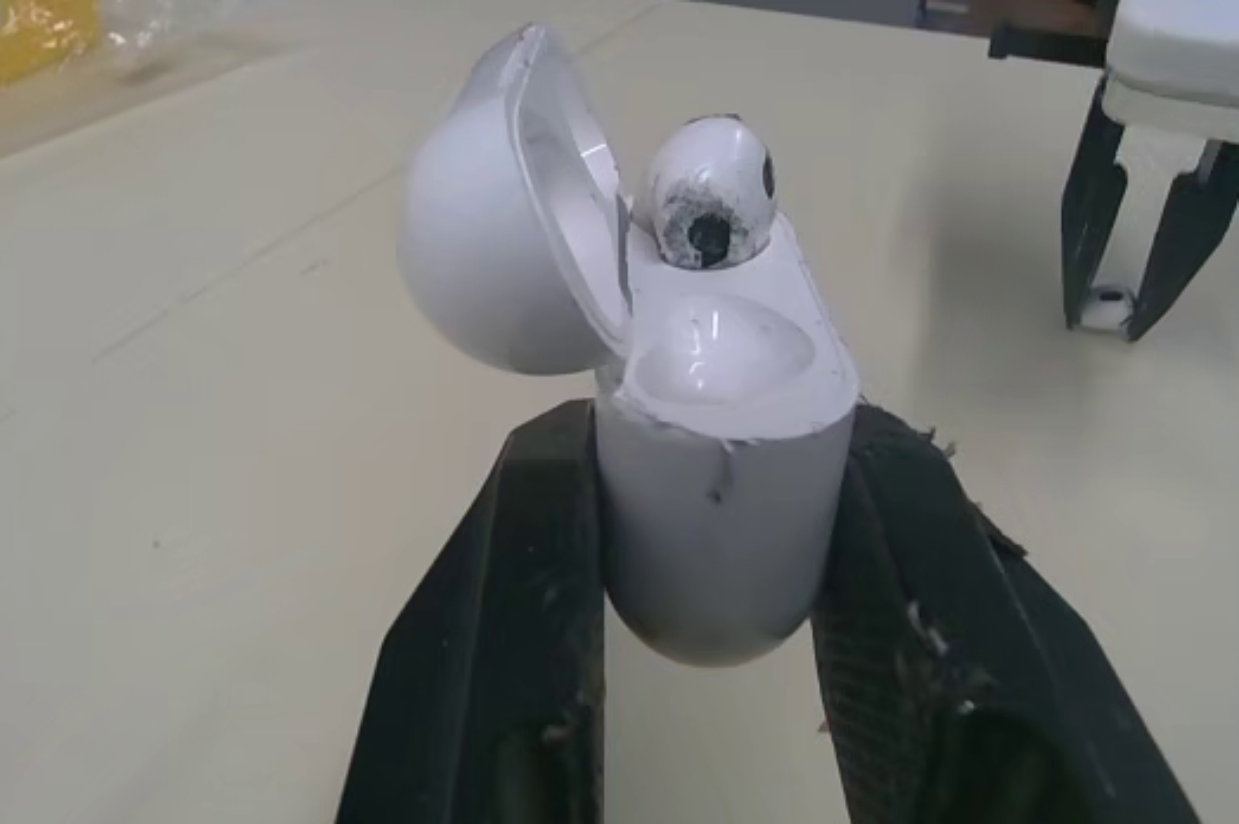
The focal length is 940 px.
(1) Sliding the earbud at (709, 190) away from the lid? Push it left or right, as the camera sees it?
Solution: right
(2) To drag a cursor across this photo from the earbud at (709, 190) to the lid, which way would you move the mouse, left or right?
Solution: left
